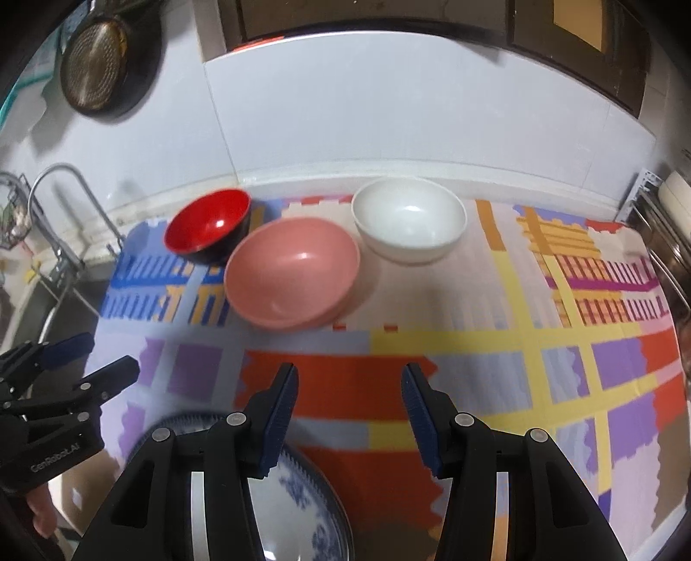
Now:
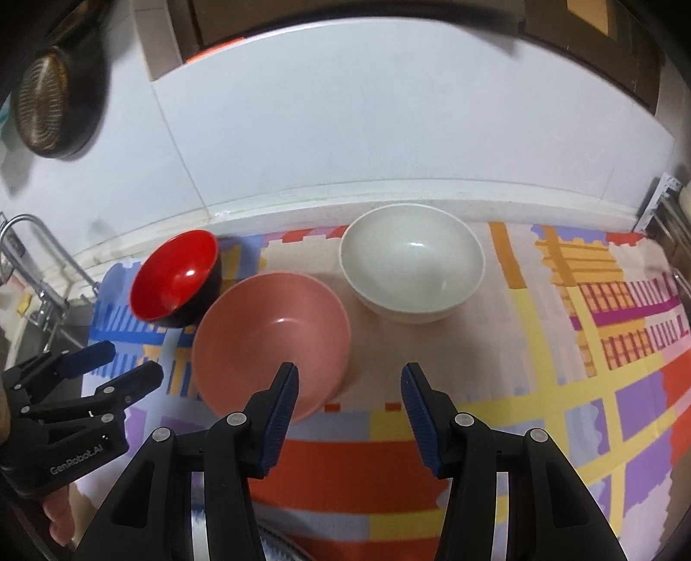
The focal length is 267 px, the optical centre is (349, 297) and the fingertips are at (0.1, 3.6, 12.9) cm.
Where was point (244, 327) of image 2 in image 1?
[268, 260]
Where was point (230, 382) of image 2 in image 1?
[254, 303]
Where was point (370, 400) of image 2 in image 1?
[371, 322]
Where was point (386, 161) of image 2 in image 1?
[391, 144]
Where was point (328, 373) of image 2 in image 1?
[338, 295]
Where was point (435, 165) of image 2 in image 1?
[431, 149]
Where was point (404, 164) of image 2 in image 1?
[406, 147]
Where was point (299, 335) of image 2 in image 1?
[314, 266]
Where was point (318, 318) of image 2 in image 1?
[331, 252]
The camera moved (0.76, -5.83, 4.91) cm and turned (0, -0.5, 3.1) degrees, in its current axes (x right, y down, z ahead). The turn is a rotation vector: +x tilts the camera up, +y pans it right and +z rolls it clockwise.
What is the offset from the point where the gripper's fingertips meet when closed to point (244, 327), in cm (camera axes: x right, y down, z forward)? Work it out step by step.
Same point in image 1: (268, 260)
Lens distortion: small
Corrected for the turn = (268, 260) rotated by (0, 0.5, -3.1) degrees = (269, 264)
Disparity in y = 264 - 327 = -63 px
Pixels from centre = 264 - 297 = -33 px
Depth = (focal length * move down - pixels from centre * move ahead) / disparity = (267 * (-5.83) - (-33) * 4.91) / (-63) = (-1556.61 - (-162.03)) / (-63) = -1394.58 / (-63) = 22.1 cm
Right of the camera ≈ -9.3 cm
Down from the camera ≈ 2.7 cm
From the fingertips = (right, down, depth) - fingertips = (-9.3, 2.7, 22.1) - (0.1, 3.6, 12.9) = (-9.4, -0.9, 9.2) cm
Between the fingers? no
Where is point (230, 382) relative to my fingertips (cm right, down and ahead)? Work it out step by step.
Same point in image 1: (254, 303)
Lens distortion: too large to triangulate
Depth ≈ 19.0 cm
Right of the camera ≈ -9.5 cm
Down from the camera ≈ 6.8 cm
From the fingertips = (right, down, depth) - fingertips = (-9.5, 6.8, 19.0) - (0.1, 3.6, 12.9) = (-9.6, 3.2, 6.1) cm
Between the fingers? no
